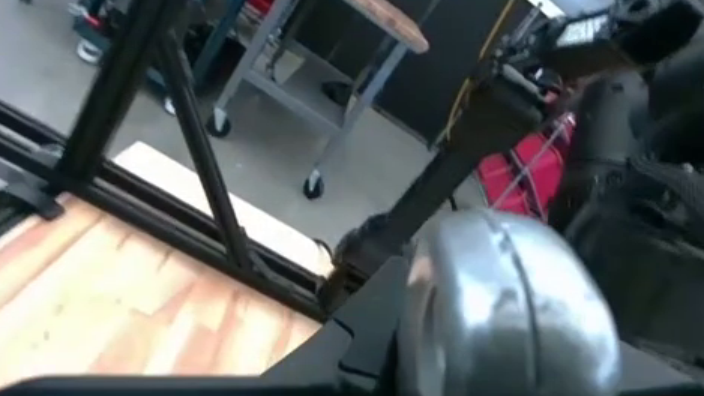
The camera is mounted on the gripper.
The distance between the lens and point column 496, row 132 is 0.494 m.
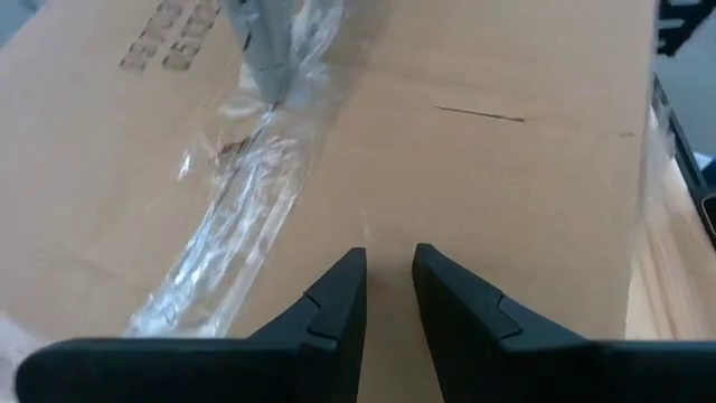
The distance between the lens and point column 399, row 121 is 0.140 m.
